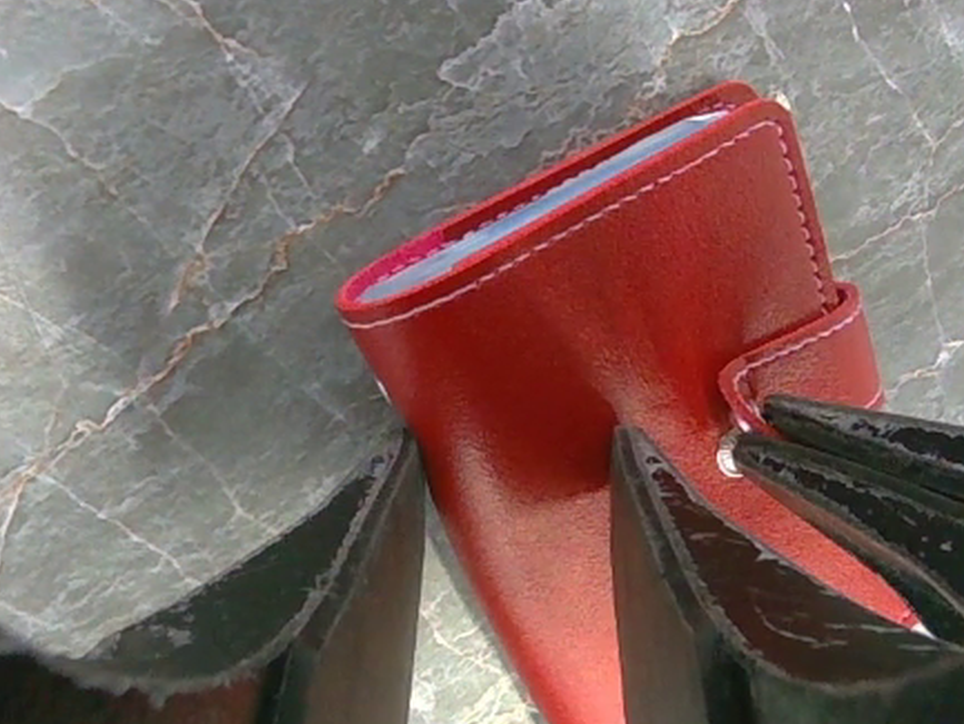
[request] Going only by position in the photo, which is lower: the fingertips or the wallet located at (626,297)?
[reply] the fingertips
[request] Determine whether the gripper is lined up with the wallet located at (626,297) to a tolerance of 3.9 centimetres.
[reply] yes
